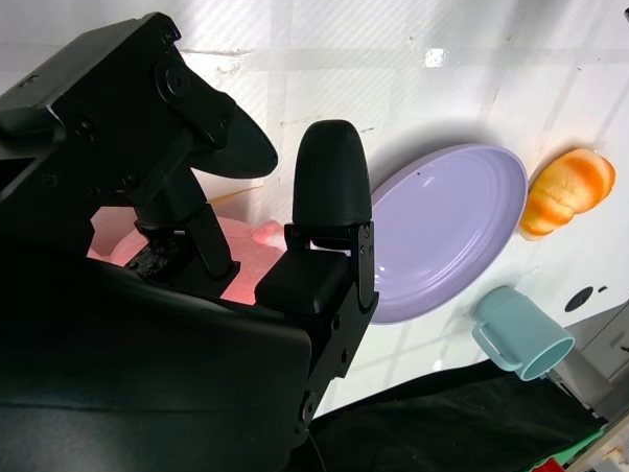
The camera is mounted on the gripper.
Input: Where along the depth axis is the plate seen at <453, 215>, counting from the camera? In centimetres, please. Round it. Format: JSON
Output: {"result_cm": 38}
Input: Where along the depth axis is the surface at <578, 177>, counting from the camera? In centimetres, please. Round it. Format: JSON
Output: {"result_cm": 38}
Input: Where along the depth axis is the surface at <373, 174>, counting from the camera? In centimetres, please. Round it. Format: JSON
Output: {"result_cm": 32}
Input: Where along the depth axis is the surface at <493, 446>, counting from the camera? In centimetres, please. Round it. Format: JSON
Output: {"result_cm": 87}
